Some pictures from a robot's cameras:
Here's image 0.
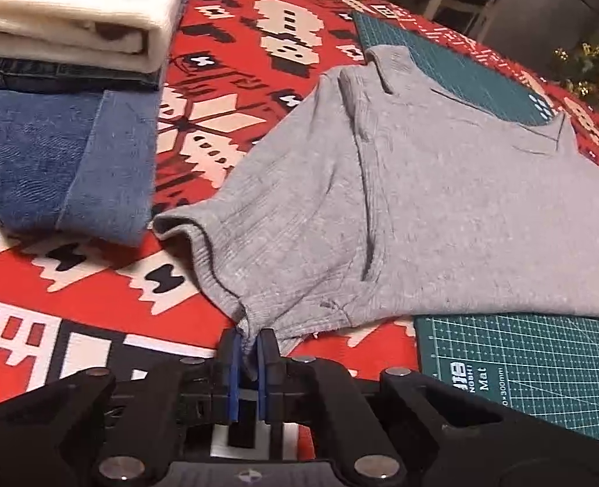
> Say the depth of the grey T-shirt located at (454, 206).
0.27 m.
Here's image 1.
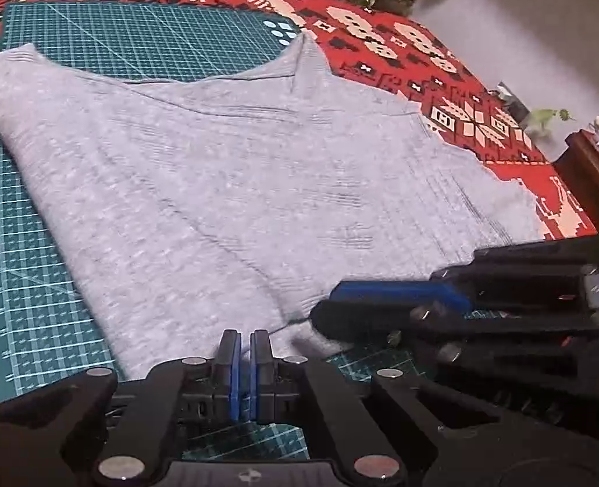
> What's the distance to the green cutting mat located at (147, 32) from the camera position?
0.32 m.
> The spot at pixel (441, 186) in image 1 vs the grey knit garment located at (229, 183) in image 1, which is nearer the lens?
The grey knit garment located at (229, 183) in image 1.
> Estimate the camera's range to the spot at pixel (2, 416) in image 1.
0.06 m.
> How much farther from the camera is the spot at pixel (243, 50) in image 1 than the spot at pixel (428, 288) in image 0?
0.14 m.
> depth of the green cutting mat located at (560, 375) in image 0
0.23 m.
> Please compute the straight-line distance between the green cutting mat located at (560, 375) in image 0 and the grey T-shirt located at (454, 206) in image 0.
0.13 m.
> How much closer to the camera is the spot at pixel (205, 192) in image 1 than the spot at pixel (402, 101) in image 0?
0.09 m.
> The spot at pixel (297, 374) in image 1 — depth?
0.11 m.
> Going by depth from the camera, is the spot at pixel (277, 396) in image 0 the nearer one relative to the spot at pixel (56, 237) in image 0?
Yes.
